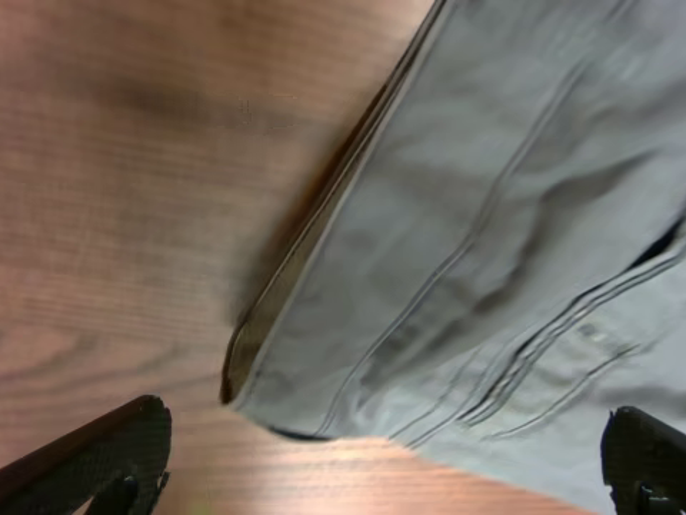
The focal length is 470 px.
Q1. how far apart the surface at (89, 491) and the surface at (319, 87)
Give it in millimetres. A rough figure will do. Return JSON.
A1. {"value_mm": 102}

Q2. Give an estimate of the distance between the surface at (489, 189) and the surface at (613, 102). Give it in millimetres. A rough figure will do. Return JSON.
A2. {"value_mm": 42}

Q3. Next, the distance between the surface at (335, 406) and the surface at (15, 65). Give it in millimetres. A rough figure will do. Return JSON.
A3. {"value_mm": 146}

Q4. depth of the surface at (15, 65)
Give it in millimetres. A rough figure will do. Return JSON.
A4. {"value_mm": 127}

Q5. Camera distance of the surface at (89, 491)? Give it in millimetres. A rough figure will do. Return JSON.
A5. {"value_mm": 76}

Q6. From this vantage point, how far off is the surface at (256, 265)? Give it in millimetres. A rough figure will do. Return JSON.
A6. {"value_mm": 156}

